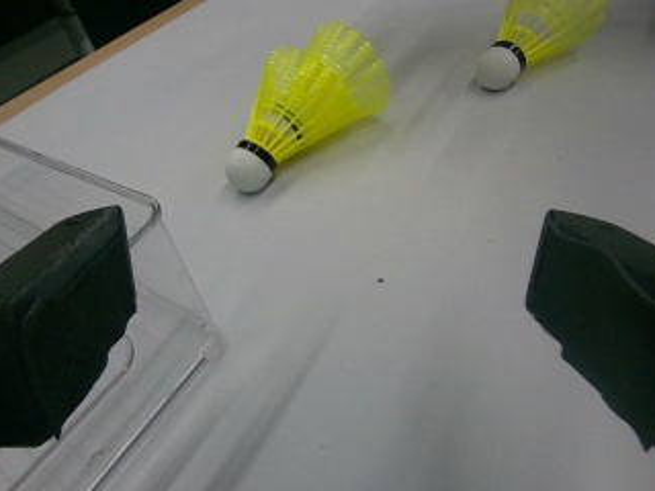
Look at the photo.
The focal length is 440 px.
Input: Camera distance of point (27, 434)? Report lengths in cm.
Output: roughly 6.6 centimeters
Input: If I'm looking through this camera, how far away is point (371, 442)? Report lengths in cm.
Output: roughly 15.5 centimeters
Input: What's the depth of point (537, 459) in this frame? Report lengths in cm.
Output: roughly 14.6 centimeters
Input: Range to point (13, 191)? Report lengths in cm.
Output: roughly 23.0 centimeters
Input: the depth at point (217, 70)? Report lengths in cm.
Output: roughly 39.6 centimeters
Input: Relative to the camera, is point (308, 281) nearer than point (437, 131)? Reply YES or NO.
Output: YES
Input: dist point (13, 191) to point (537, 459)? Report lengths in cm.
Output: roughly 27.2 centimeters
